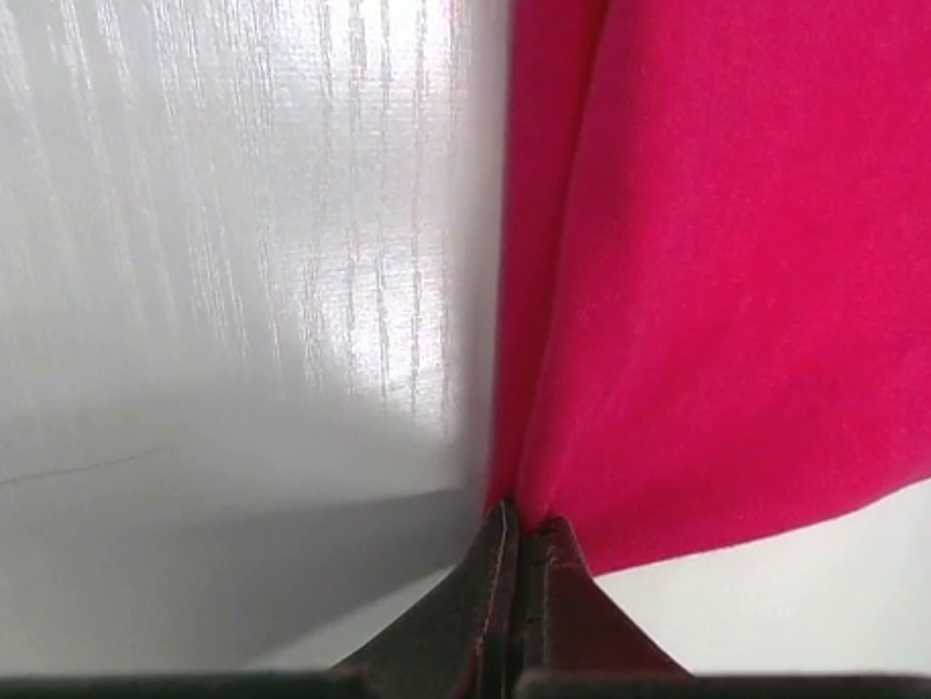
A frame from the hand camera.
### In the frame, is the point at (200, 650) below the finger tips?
yes

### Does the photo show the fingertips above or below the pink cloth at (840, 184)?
below

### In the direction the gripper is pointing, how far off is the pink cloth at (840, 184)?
0.056 meters

